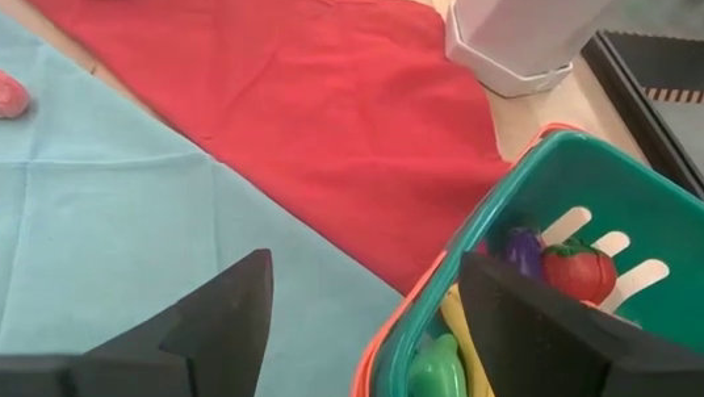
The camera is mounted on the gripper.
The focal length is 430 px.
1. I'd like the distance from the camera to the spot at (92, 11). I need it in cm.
The depth of the spot at (92, 11) is 33.7 centimeters.
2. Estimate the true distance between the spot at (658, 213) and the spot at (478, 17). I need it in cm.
Taking depth into account, the spot at (658, 213) and the spot at (478, 17) are 21.4 centimeters apart.
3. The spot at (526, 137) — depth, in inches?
The camera sees the spot at (526, 137) at a depth of 15.3 inches.
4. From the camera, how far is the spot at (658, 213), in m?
The spot at (658, 213) is at a depth of 0.264 meters.
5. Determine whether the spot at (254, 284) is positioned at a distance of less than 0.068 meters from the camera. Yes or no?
no
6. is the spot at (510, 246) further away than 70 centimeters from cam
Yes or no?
no
